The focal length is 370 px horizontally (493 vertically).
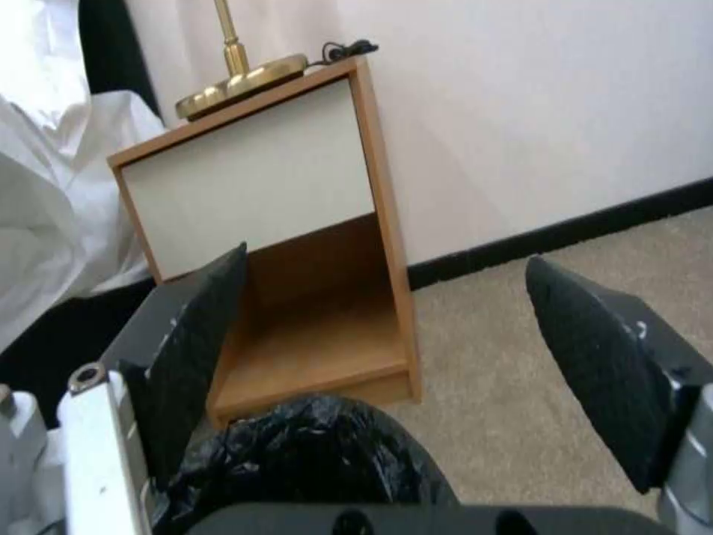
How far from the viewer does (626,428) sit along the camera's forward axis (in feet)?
0.293

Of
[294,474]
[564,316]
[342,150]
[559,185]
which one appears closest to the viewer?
[564,316]

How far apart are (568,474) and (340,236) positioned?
0.593m

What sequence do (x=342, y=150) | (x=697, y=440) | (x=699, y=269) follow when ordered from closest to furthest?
(x=697, y=440)
(x=342, y=150)
(x=699, y=269)

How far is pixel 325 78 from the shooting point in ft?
1.572

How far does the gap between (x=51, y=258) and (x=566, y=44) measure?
920 mm

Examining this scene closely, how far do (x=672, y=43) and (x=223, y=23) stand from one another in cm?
86.4

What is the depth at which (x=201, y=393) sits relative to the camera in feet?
0.336

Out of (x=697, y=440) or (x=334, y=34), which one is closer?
(x=697, y=440)

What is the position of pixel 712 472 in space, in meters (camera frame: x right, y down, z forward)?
(0.070, 0.030, 0.071)

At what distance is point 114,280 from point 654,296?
3.090 feet

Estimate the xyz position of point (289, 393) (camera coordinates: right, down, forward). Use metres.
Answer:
(-0.125, 0.175, 0.671)

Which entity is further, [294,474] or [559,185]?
[559,185]

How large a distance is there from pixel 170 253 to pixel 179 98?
14.99 inches

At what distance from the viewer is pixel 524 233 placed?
878 millimetres

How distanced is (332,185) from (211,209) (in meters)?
0.193

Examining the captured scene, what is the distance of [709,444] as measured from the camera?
0.072 m

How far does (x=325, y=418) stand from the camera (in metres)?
0.277

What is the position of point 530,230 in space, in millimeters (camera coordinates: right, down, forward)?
(421, -67, 879)

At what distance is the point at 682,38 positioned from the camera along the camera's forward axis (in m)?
0.718

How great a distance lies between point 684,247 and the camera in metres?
0.738

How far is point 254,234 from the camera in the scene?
0.573 m

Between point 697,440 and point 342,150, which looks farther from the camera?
point 342,150
